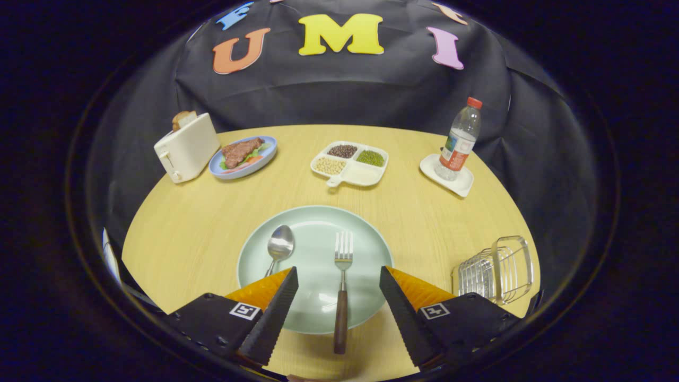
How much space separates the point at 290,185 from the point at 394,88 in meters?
0.657

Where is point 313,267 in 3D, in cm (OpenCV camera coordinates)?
(-4.1, 11.0, 20.6)

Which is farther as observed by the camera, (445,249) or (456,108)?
(456,108)

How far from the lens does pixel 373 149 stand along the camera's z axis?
438 mm

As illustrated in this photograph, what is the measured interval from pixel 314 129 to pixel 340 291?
58.4cm

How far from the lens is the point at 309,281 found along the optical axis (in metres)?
0.188

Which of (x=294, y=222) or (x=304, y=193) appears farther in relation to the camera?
(x=304, y=193)

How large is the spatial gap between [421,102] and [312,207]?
750 millimetres

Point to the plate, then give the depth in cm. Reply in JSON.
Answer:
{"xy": [366, 226], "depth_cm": 23.5}

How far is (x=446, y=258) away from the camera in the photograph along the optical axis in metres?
0.214

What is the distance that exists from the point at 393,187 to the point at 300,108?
60.2cm

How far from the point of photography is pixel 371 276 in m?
0.193

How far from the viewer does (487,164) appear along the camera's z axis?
2.417 feet

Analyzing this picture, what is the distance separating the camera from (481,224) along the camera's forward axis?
0.844 ft

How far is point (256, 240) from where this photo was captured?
0.214 m

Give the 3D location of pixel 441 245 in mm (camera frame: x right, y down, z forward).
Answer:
(157, 95, 234)

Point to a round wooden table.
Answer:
(186,234)

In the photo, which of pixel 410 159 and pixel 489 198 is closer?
pixel 489 198

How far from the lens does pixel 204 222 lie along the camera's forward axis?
0.818ft
